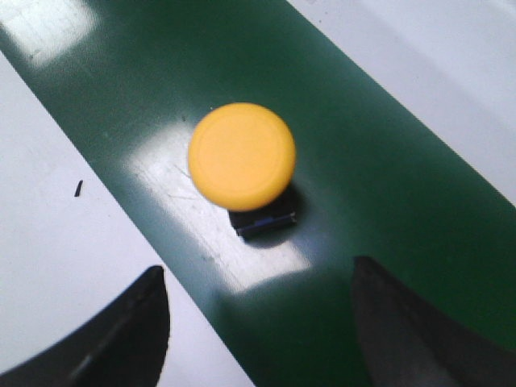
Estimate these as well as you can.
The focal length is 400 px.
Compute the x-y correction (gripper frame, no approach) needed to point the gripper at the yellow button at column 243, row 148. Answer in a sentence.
Move the gripper 0.007 metres to the left and 0.036 metres up.
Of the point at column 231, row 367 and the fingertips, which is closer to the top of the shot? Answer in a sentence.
The fingertips are closer to the top edge than the point at column 231, row 367.
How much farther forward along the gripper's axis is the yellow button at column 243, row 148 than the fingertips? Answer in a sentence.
Ignoring sideways offset, the yellow button at column 243, row 148 is ahead of the fingertips along the tool axis by 0.030 metres.
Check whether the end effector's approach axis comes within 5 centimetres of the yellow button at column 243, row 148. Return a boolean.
True
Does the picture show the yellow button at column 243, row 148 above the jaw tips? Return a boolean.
True.
